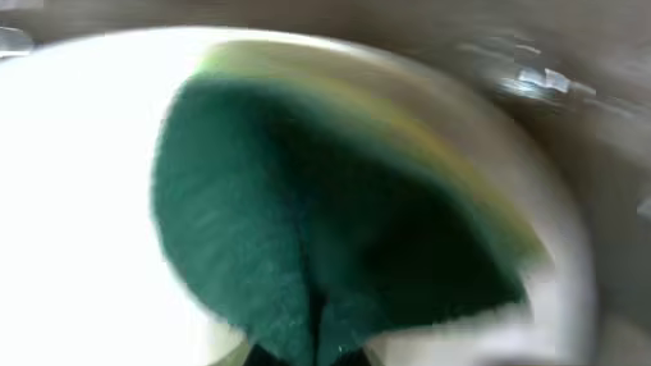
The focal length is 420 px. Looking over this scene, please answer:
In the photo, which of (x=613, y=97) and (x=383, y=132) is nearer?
(x=383, y=132)

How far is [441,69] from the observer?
110mm

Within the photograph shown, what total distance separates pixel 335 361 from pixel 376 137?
0.06m

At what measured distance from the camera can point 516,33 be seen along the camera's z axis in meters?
0.12

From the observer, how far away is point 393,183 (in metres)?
0.11

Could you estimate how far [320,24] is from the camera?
9.5cm

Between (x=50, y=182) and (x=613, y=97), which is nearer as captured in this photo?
(x=50, y=182)

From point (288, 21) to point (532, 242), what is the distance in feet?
0.35

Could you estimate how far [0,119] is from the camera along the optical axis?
0.08 m

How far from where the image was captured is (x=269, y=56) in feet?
0.31

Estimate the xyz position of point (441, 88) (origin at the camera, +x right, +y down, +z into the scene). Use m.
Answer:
(0.031, -0.025, 0.112)

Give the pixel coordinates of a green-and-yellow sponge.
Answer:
[335,223]

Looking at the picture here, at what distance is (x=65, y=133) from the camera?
3.36 inches

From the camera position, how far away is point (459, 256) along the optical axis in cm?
12.3

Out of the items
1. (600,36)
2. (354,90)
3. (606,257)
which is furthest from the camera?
(606,257)

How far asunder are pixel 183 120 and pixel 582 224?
13.5cm

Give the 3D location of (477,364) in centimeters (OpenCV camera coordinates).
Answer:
(5.3, 6.3, 14.4)

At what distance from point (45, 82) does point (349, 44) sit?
0.217ft
